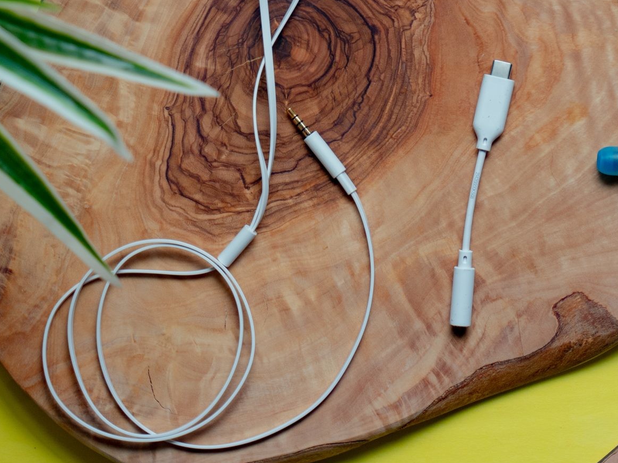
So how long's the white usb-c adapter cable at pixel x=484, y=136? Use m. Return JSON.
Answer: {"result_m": 0.120}
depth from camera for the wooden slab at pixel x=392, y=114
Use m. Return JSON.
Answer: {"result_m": 0.470}
